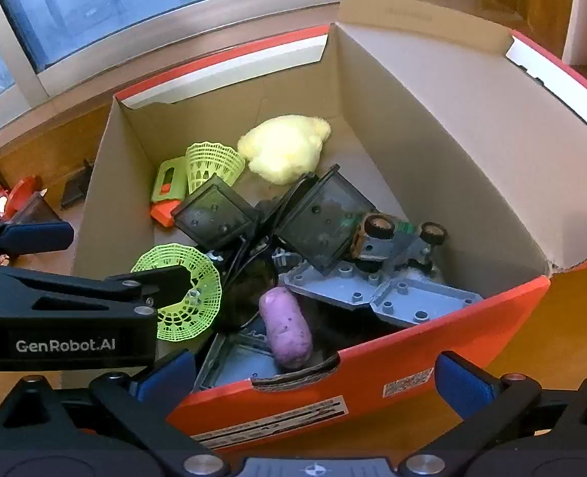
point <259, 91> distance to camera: 39.4 centimetres
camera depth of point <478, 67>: 32.0 centimetres
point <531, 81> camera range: 34.9 centimetres
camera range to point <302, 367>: 23.2 centimetres
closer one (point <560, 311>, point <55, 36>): Point <560, 311>
